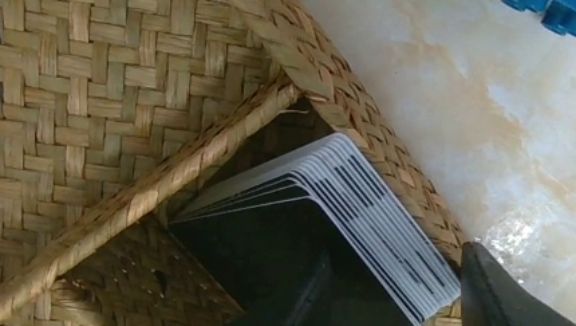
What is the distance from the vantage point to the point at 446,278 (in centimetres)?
14.1

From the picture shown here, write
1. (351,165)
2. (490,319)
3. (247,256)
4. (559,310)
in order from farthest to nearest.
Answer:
(559,310)
(247,256)
(351,165)
(490,319)

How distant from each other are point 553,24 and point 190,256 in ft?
0.443

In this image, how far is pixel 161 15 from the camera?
191 mm

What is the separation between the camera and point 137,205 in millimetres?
144

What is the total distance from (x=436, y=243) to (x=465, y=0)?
87mm

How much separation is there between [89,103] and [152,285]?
0.063 m

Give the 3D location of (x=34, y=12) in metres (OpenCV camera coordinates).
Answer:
(-0.076, -0.046, 0.195)

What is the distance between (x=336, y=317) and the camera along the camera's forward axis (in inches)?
6.13

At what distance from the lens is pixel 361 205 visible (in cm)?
13.7

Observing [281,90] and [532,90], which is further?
[532,90]

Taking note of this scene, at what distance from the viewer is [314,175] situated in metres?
0.137

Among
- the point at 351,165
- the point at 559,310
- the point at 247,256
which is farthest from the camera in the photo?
the point at 559,310

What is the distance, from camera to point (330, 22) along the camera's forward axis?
0.620 feet

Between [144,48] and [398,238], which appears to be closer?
[398,238]

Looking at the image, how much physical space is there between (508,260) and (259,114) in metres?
0.121

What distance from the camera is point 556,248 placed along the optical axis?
0.667 ft

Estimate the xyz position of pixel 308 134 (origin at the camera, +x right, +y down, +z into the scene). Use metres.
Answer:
(0.007, -0.009, 0.184)

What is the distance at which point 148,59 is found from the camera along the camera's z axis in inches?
7.72

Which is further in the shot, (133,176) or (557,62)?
(133,176)

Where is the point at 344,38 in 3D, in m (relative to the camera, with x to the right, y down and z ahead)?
(0.019, -0.041, 0.190)

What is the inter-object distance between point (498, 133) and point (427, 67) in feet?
0.113
